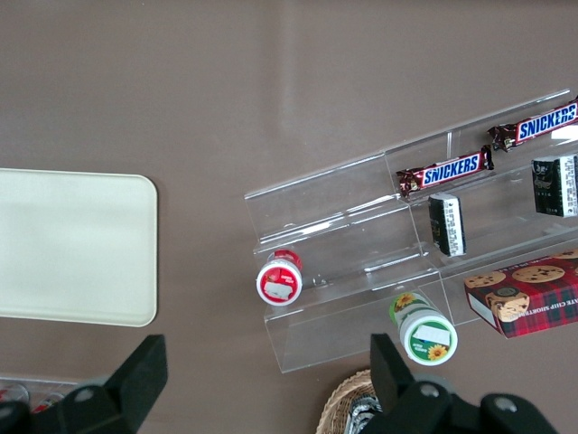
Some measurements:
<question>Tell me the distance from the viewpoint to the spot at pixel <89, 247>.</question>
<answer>609mm.</answer>
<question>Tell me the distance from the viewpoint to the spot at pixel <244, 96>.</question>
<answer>558mm.</answer>
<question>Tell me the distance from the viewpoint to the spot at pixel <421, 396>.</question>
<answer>98mm.</answer>
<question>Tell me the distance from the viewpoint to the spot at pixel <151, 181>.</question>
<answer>585mm.</answer>
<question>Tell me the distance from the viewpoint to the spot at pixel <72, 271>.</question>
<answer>616mm.</answer>
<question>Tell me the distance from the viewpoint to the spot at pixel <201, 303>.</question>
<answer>605mm.</answer>
